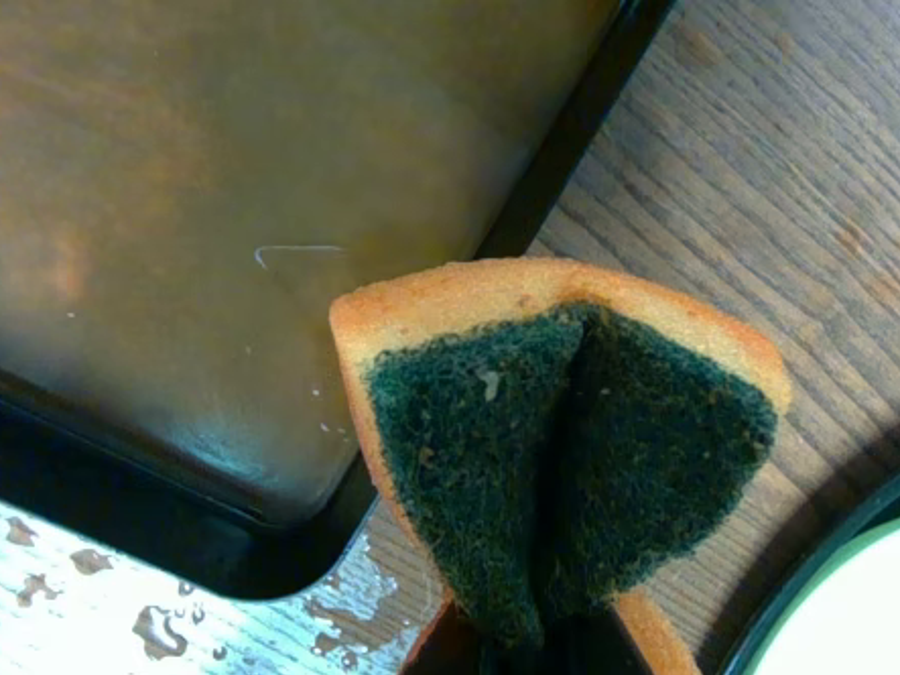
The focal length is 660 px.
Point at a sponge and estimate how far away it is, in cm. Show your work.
Position in the image: (569, 399)
Edges: (395, 505), (695, 303)
Apparent size = √((695 − 395)² + (505 − 303)²) = 362 px
Actual size ≈ 4.1 cm
Distance = focal length × actual size ÷ apparent size = 660 × 4.1 ÷ 362 = 7.5 cm
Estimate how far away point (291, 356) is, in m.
0.206
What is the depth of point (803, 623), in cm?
25.0
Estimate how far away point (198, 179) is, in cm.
19.2
